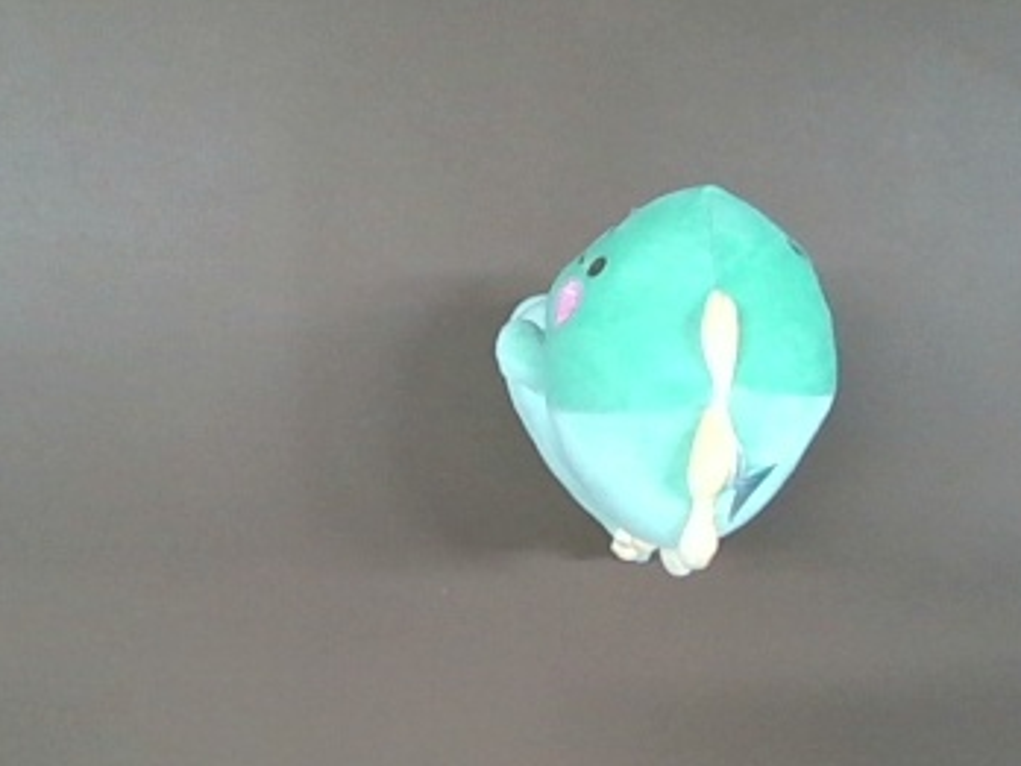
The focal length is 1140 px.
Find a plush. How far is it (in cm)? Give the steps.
Pixel: (667, 371)
Edges: (585, 253), (778, 485)
Apparent span = sqrt((778 - 585)^2 + (485 - 253)^2) = 302 px
Actual span: about 10.8 cm
Depth = focal length * actual span / apparent span = 1140 * 10.8 / 302 = 40.8 cm
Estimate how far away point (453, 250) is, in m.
0.542
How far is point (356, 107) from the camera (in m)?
0.533
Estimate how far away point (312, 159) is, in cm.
53.7
